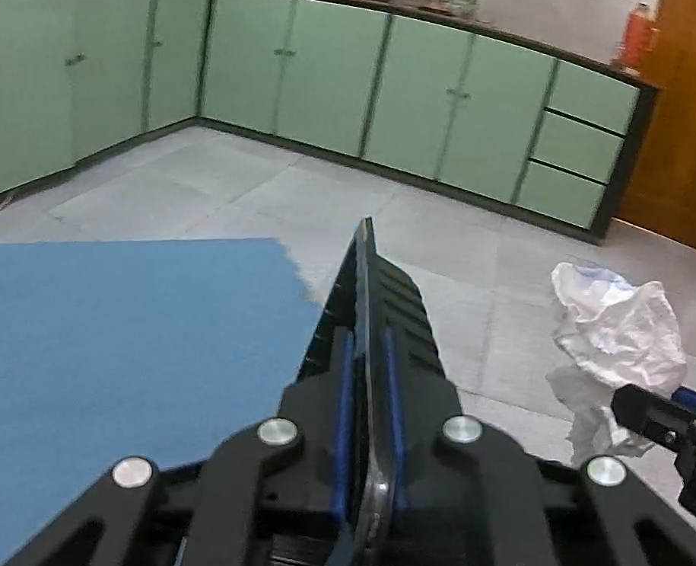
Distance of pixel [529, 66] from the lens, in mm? Close to 1688 millimeters.
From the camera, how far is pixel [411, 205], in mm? Around 1969 millimeters.
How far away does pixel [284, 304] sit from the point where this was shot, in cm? Pixel [284, 304] sits about 41.3 centimeters away.
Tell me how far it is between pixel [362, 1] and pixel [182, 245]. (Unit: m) My estimate is 1.793 meters.
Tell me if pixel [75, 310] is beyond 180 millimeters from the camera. Yes
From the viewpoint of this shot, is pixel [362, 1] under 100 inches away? Yes
